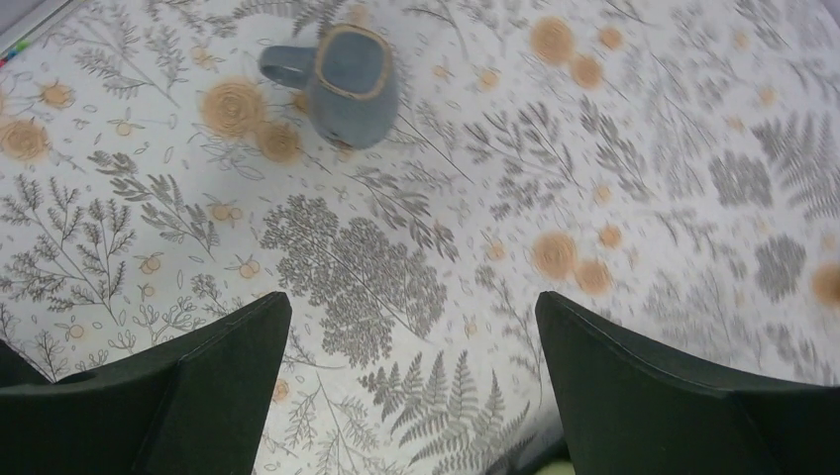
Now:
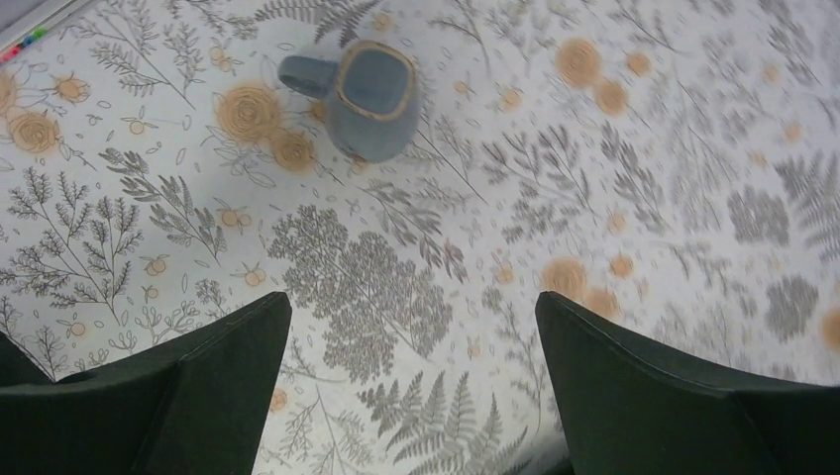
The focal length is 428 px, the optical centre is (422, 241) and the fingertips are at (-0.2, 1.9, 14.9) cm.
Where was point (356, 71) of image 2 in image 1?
[333, 53]
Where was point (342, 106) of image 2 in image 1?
[322, 89]
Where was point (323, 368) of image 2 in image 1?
[322, 355]
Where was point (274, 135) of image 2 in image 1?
[260, 128]
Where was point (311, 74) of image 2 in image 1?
[290, 61]
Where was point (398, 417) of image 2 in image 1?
[400, 399]
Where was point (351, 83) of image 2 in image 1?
[329, 65]
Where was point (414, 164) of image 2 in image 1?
[399, 149]
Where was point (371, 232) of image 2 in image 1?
[361, 217]
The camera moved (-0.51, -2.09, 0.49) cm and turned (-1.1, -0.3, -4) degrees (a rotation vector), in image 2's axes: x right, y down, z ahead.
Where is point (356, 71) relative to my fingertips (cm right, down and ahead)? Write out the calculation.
Same point in image 1: (333, 53)
Lens distortion: small
With the camera's turn undone = (333, 53) rotated by (1.1, 0.3, 4) degrees = (348, 38)
Disparity in y = 38 - 71 = -33 px
Pixels from centre = 38 - 241 = -203 px
Depth = (focal length * move down - pixels from centre * move ahead) / disparity = (428 * (-2.09) - (-203) * 0.49) / (-33) = (-894.52 - (-99.47)) / (-33) = -795.05 / (-33) = 24.1 cm
Right of the camera = (x - centre x) * depth / focal length = (356 - 422) * 24.1 / 428 = -3.7 cm
Down from the camera = (y - centre y) * depth / focal length = (71 - 241) * 24.1 / 428 = -9.6 cm
From the fingertips = (right, down, depth) - fingertips = (-3.7, -9.6, 24.1) - (-0.2, 1.9, 14.9) = (-3.5, -11.5, 9.2) cm
Between the fingers? no
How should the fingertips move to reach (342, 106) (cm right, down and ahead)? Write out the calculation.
Same point in image 1: (322, 89)
Lens distortion: small
With the camera's turn undone = (322, 89) rotated by (1.1, 0.3, 4) degrees = (335, 73)
Disparity in y = 73 - 106 = -33 px
Pixels from centre = 73 - 241 = -168 px
Depth = (focal length * move down - pixels from centre * move ahead) / disparity = (428 * (-2.09) - (-168) * 0.49) / (-33) = (-894.52 - (-82.32)) / (-33) = -812.2 / (-33) = 24.6 cm
Right of the camera = (x - centre x) * depth / focal length = (342 - 422) * 24.6 / 428 = -4.6 cm
Down from the camera = (y - centre y) * depth / focal length = (106 - 241) * 24.6 / 428 = -7.8 cm
From the fingertips = (right, down, depth) - fingertips = (-4.6, -7.8, 24.6) - (-0.2, 1.9, 14.9) = (-4.4, -9.7, 9.7) cm
Between the fingers? no
